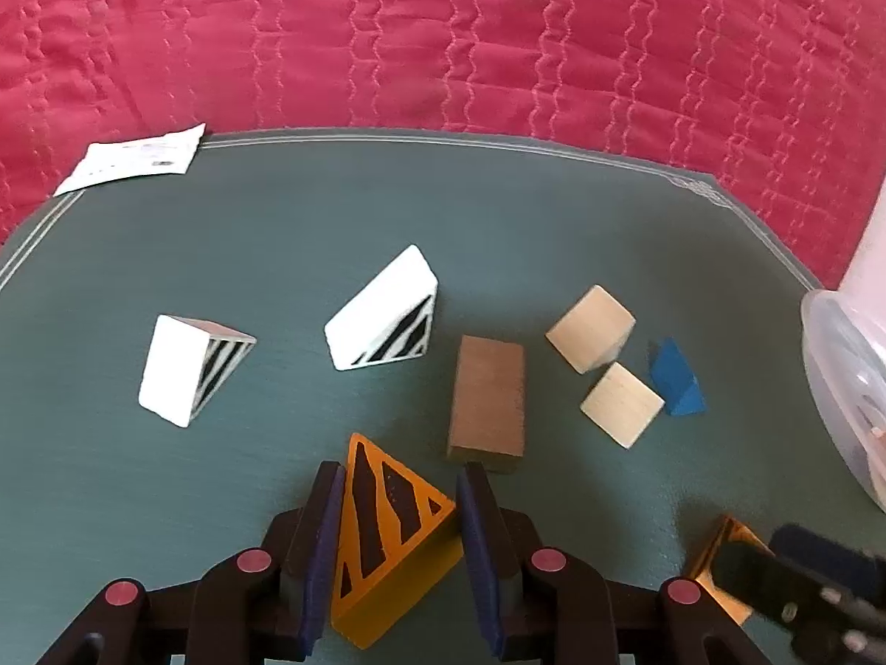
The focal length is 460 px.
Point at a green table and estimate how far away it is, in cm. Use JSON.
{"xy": [34, 500], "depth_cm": 13.6}
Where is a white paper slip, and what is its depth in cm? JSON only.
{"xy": [135, 162], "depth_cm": 35.7}
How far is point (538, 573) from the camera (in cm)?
7.5
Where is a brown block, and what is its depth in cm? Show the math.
Position in the image: (488, 402)
Edge pixels: (452, 399), (524, 407)
Size in the image = sqrt((524 - 452)^2 + (407 - 399)^2) = 72 px
Actual size ≈ 2.9 cm
Distance from the camera = focal length * actual size / size in the image = 460 * 2.9 / 72 = 18.5 cm
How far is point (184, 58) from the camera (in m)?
0.362
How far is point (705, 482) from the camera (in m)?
0.169
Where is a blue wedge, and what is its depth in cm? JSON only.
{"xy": [676, 376], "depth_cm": 19.2}
